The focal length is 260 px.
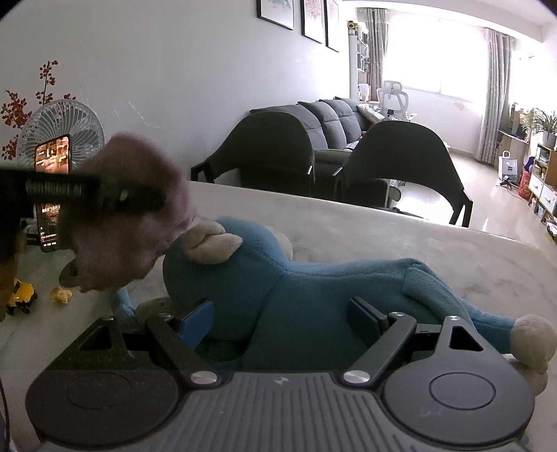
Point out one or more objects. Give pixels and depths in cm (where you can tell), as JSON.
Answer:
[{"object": "small yellow toy truck", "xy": [21, 296]}, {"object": "blue plush animal", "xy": [285, 289], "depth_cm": 14.5}, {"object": "white fan", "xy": [63, 129]}, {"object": "lit phone", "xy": [53, 158]}, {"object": "grey sofa", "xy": [331, 118], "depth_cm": 195.4}]

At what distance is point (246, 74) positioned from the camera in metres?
1.26

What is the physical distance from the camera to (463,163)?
3.19 metres

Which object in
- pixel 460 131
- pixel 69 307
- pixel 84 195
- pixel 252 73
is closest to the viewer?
pixel 84 195

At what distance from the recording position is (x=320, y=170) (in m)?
1.07

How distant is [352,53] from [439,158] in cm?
314.2

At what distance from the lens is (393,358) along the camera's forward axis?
0.212 feet

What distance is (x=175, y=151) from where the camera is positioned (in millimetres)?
1017

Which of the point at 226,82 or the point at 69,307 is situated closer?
the point at 69,307

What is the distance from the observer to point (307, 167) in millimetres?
1012

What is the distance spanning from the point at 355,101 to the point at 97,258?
12.004 ft

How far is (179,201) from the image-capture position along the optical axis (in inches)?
7.11

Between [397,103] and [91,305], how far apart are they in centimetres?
380.8

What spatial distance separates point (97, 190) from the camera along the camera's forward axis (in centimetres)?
12.8

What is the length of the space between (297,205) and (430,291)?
14.11 inches

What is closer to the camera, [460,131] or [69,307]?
[69,307]

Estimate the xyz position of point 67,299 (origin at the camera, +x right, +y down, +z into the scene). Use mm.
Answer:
(-297, 80, 265)

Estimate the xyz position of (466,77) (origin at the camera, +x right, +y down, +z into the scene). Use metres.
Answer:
(3.045, -2.718, 2.802)
